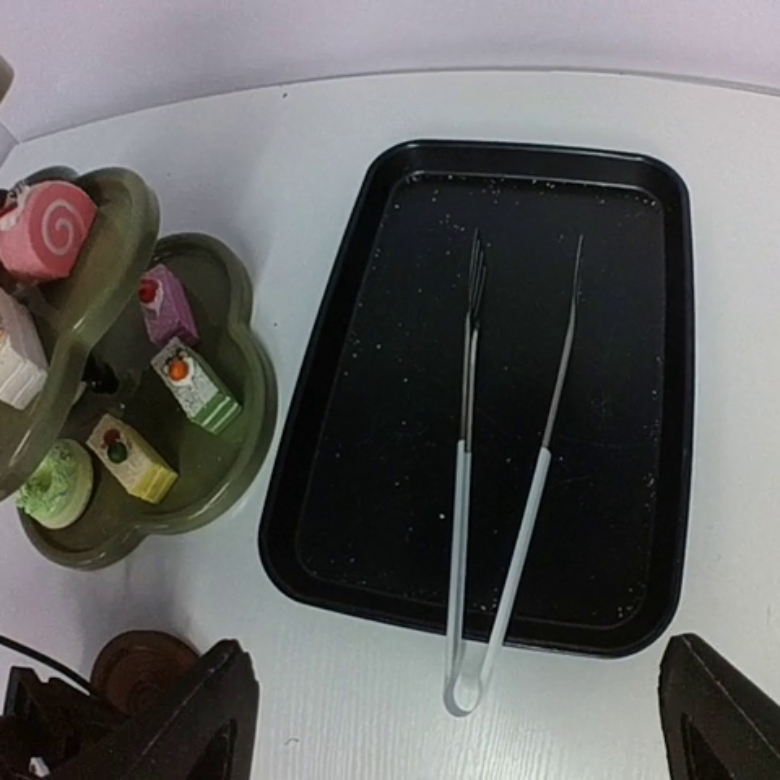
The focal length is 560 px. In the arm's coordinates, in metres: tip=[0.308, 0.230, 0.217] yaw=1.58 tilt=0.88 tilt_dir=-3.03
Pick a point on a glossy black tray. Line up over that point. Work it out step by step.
Glossy black tray: pixel (680, 325)
Spot straight below the gripper: (509, 639)
Offset right in the picture ≈ 0.116 m
Offset up in the picture ≈ 0.178 m
Picture right, in the arm's axes = (cos(yaw), sin(yaw)) = (cos(1.58), sin(1.58)) = (-0.009, 1.000)
Picture up, in the arm's axes = (-sin(yaw), cos(yaw)) = (-1.000, -0.009)
Move = offset right · picture right + offset up · picture up = 0.116 · (-0.009, 1.000) + 0.178 · (-1.000, -0.009) = (-0.179, 0.114) m
New position = tip + move = (0.308, 0.230) + (-0.179, 0.114) = (0.129, 0.344) m
Distance to move = √((-0.179)² + 0.114²) = 0.212 m
Lined up before moving (within 0.02 m)? 0.212 ≥ 0.02, so no
